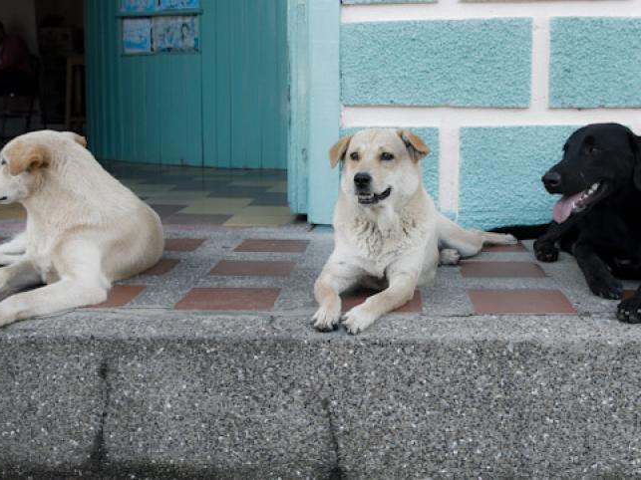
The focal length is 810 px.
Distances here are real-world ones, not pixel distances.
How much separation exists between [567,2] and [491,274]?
165 centimetres

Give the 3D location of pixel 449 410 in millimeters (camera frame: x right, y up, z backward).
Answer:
(454, -603, -2847)

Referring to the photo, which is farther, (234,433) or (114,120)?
(114,120)

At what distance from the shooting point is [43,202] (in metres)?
3.50

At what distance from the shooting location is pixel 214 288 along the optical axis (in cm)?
352

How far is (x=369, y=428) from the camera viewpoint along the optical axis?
288 cm

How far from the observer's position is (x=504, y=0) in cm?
439

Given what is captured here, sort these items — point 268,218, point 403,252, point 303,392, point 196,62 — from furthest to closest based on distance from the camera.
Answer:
1. point 196,62
2. point 268,218
3. point 403,252
4. point 303,392

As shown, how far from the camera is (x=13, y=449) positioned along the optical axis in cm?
297

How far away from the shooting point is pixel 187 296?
338cm

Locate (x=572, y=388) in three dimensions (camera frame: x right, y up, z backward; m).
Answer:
(0.88, -0.52, -2.81)

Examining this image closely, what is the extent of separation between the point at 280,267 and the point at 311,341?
1.15 metres

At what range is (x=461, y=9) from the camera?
174 inches

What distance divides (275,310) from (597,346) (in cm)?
119

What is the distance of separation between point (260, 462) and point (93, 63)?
7.76 m

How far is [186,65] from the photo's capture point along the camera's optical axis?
28.4 ft

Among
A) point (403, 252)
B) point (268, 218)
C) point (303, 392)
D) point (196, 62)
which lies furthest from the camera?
point (196, 62)

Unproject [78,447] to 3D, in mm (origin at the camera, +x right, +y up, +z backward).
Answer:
(-887, -761, -2957)

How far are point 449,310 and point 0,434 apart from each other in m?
1.74

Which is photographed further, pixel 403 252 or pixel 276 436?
pixel 403 252

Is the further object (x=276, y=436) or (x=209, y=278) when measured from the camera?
(x=209, y=278)

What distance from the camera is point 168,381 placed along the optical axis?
2903mm

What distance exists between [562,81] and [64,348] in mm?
3007
